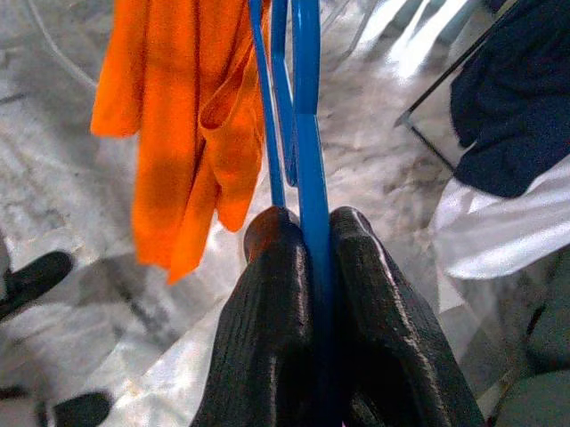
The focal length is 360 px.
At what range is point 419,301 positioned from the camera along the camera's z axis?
0.065m

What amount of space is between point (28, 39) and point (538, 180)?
1.222 metres

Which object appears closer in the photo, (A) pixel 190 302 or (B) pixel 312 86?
(B) pixel 312 86

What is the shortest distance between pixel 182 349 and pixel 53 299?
0.272 m

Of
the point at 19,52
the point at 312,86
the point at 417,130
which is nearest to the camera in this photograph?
the point at 312,86

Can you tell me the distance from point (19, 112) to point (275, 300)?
103.8cm

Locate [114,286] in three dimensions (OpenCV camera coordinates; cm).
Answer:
(-36.3, 15.8, 75.4)

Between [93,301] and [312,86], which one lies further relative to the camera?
[93,301]

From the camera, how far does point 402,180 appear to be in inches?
44.35

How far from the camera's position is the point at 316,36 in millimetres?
81

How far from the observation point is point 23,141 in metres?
0.820

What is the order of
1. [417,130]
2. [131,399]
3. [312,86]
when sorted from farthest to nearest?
[417,130]
[131,399]
[312,86]

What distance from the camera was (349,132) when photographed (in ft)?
3.725

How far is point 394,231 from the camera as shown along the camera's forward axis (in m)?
1.038

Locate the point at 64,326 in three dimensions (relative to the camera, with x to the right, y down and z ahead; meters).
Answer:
(-0.434, 0.227, 0.699)

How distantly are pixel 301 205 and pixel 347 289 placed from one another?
2.4 cm

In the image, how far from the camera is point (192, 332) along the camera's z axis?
0.766 m

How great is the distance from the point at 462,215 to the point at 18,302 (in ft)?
3.022

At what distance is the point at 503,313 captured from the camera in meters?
1.041

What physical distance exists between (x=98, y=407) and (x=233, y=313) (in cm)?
75.7

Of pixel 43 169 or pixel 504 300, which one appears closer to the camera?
pixel 43 169

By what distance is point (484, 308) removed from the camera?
1.028 m

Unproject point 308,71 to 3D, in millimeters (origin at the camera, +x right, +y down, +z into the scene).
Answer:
(5, -32, 83)
